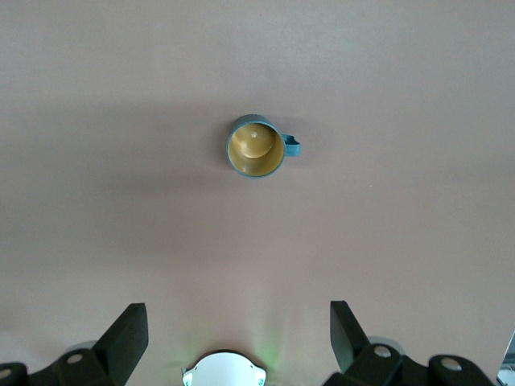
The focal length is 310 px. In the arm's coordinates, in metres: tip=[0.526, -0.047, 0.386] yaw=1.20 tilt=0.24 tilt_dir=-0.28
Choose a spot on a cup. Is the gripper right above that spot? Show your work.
Cup: pixel (258, 149)
Going straight down, the gripper lands at: (245, 149)
Offset right in the image ≈ 0.023 m
Offset up in the image ≈ 0.001 m
Image right, in the arm's axes = (cos(yaw), sin(yaw)) = (cos(1.20), sin(1.20)) = (0.362, 0.932)
Image up, in the arm's axes = (-sin(yaw), cos(yaw)) = (-0.932, 0.362)
Move = offset right × image right + offset up × image up = 0.023 × (0.362, 0.932) + 0.001 × (-0.932, 0.362) = (0.007, 0.022) m
Goal = tip + move = (0.526, -0.047) + (0.007, 0.022) = (0.533, -0.025) m
Distance to move = √(0.007² + 0.022²) = 0.023 m
Lined up (within 0.02 m)? 0.023 ≥ 0.02, so no
